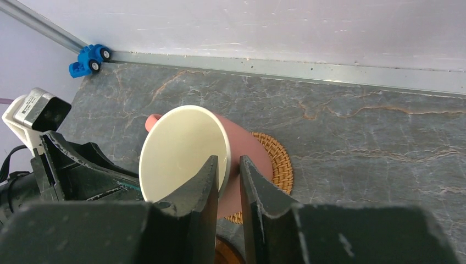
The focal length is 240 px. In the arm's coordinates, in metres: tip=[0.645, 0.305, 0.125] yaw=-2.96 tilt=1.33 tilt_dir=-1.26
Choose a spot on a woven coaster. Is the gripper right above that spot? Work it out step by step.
Woven coaster: pixel (282, 179)
Going straight down, the gripper lands at: (230, 160)
Error right in the picture ~ 0.004 m
Error up in the picture ~ 0.008 m, after correcting for the viewing angle (in raw pixels, the point is below the landing spot)
Picture right, in the arm's axes = (cos(yaw), sin(yaw)) = (cos(-2.96), sin(-2.96)) = (-0.984, -0.181)
Picture up, in the arm's axes = (-sin(yaw), cos(yaw)) = (0.181, -0.984)
Move = error right * picture right + error up * picture up = 0.004 * (-0.984, -0.181) + 0.008 * (0.181, -0.984) = (-0.002, -0.009) m
Goal = tip + move = (0.645, 0.305) + (-0.002, -0.009) = (0.643, 0.296) m
Length of the move = sqrt((-0.002)**2 + (-0.009)**2) = 0.009 m
Lined up (within 0.02 m)? 0.009 < 0.02, so yes
